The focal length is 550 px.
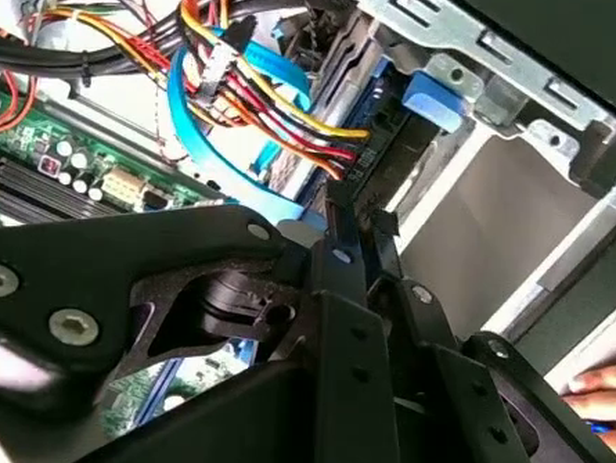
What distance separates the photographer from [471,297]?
238mm

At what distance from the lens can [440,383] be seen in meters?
0.092

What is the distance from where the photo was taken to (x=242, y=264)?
10.5 cm

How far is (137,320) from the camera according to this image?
9.2 cm

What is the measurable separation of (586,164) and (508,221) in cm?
8.2

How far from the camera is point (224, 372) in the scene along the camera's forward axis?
39.3 cm

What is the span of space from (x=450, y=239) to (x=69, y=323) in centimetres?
24.4

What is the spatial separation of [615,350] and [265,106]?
1.197 ft

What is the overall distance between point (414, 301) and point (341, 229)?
0.025 metres

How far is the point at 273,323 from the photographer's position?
0.377 ft

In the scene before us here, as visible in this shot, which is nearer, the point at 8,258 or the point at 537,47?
the point at 8,258

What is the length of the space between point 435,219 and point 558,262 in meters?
0.153

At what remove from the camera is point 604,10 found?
132 mm

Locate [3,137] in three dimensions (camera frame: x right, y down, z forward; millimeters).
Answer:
(-173, -53, 314)

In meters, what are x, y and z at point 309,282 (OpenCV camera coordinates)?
(0.000, 0.010, 0.110)

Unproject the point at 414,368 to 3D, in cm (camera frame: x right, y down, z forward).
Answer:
(2.0, 2.6, 10.3)

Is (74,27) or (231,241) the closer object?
(231,241)

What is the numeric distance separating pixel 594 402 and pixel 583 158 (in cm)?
30.4

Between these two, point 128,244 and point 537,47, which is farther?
point 537,47

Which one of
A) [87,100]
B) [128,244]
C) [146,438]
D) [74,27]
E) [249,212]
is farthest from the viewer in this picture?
[87,100]

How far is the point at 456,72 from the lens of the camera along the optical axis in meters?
0.154

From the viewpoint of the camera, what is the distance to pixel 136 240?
91mm

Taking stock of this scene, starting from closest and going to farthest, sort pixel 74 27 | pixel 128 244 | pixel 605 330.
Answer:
pixel 128 244 → pixel 74 27 → pixel 605 330
